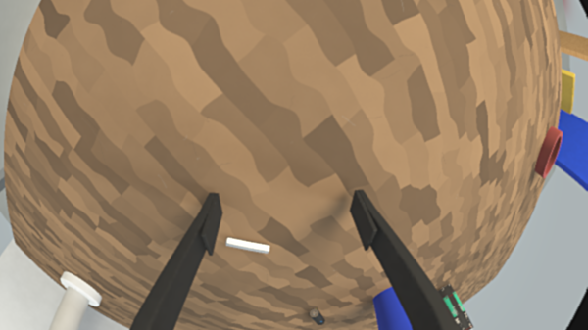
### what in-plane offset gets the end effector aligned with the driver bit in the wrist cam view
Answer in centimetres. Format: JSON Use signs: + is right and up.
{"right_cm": -3, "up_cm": -4}

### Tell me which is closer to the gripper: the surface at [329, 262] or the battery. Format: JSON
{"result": "surface at [329, 262]"}

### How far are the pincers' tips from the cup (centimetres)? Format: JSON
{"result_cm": 24}

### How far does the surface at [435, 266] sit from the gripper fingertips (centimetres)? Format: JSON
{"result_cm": 29}

